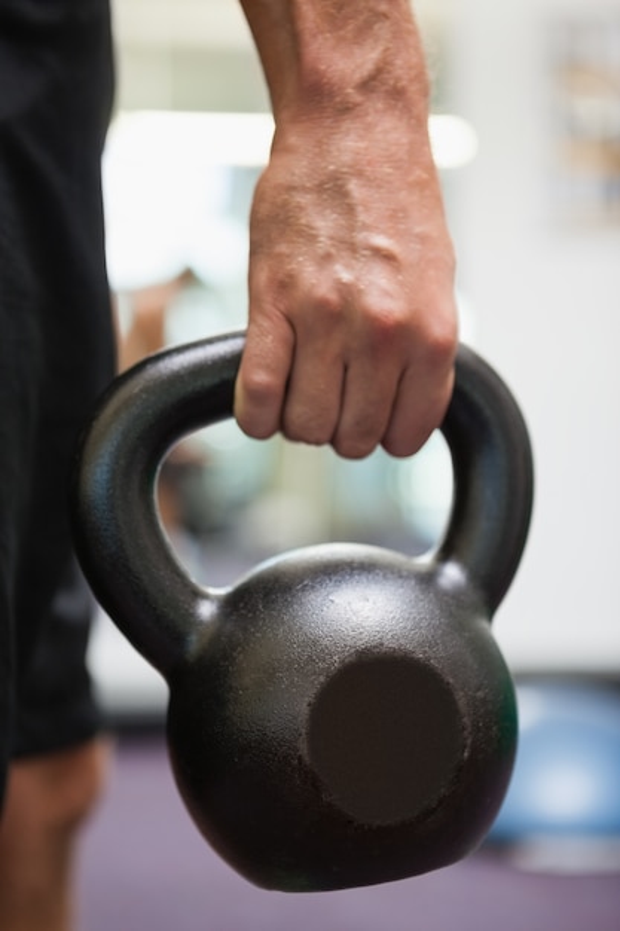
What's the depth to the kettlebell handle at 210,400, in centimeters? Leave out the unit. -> 75.3
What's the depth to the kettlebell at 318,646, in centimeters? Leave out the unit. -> 71.0
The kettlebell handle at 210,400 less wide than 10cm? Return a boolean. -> false
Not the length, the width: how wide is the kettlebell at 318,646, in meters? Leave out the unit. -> 0.158
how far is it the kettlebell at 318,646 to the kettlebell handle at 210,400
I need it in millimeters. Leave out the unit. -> 111
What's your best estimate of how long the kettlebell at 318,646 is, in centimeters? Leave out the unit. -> 22.2
